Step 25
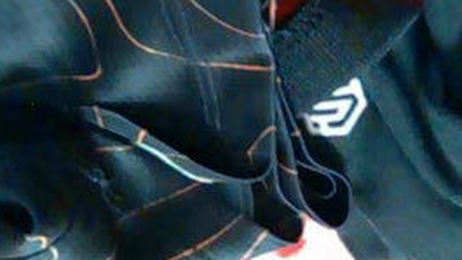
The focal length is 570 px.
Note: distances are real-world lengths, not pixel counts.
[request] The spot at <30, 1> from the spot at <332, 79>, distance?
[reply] ~69 mm.
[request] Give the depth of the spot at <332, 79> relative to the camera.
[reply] ~134 mm.
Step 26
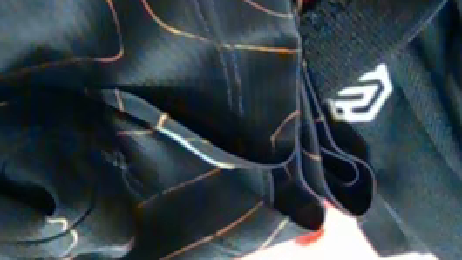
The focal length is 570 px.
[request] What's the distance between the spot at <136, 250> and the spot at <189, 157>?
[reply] ~31 mm.
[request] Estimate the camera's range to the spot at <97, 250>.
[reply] ~142 mm.
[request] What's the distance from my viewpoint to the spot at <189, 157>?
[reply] ~157 mm.
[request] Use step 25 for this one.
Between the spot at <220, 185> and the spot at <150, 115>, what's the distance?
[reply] ~30 mm.
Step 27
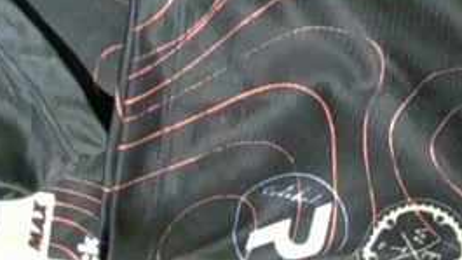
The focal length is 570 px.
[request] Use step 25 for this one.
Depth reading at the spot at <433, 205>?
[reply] ~156 mm.
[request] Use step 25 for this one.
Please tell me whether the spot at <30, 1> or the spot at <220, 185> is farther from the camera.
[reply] The spot at <220, 185>.
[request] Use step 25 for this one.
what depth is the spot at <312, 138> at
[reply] ~150 mm.
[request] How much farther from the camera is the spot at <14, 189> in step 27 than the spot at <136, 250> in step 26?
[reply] 61 mm.
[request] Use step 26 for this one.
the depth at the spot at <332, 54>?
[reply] ~131 mm.
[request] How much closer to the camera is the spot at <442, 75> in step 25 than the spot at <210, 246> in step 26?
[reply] 24 mm.
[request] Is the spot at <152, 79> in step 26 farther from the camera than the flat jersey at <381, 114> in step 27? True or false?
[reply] False.
